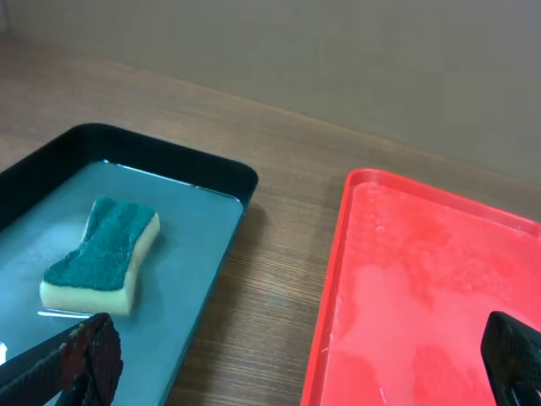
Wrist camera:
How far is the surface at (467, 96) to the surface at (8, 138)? 597 millimeters
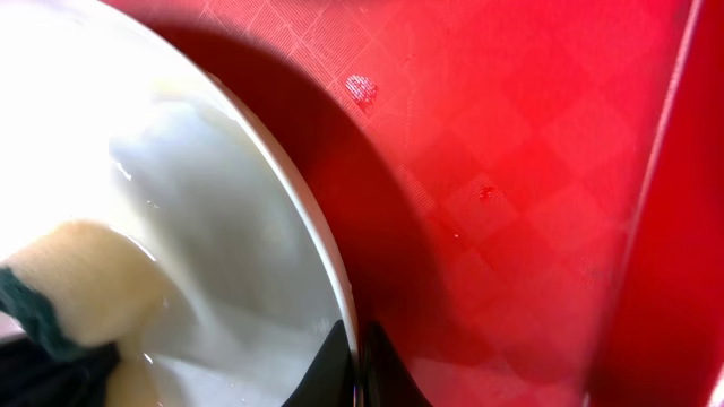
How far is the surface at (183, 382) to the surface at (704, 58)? 154 millimeters
